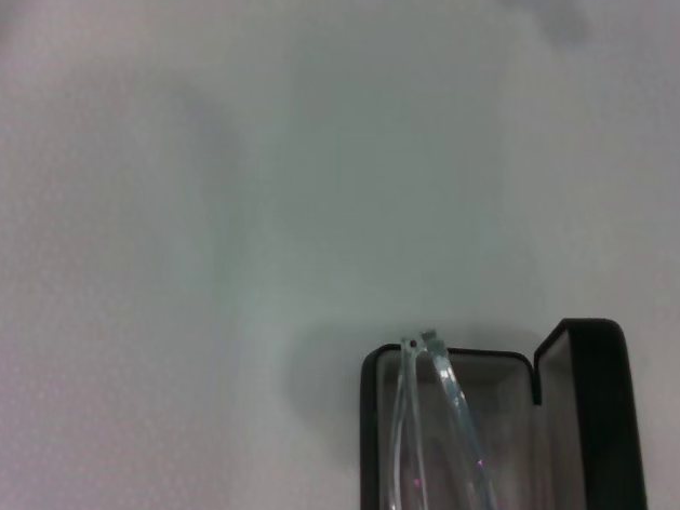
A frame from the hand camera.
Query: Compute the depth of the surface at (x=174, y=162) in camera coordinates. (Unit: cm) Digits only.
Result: 25.4
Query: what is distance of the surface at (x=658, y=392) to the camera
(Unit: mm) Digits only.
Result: 251
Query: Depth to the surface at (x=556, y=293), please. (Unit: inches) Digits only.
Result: 10.2
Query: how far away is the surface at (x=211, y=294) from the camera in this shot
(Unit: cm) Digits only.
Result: 24.1
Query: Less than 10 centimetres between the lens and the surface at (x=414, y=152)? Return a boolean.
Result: False
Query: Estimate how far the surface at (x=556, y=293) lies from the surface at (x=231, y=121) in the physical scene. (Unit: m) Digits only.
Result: 0.146
